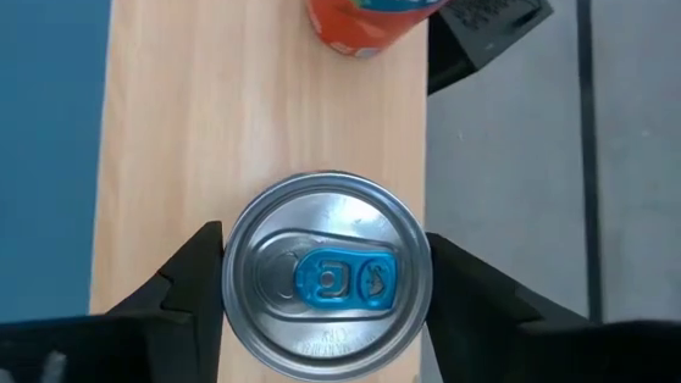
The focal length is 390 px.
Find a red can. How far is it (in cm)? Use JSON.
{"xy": [370, 0], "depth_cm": 18.3}
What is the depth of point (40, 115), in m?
0.330
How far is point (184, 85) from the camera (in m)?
0.215
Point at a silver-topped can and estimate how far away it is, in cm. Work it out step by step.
Pixel: (327, 265)
Edge pixels: (327, 172), (327, 381)
Apparent size = 381 - 172 = 209 px
Physical size ≈ 4.8 cm
Depth = focal length * physical size / apparent size = 390 * 4.8 / 209 = 9.0 cm
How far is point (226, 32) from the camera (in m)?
0.225
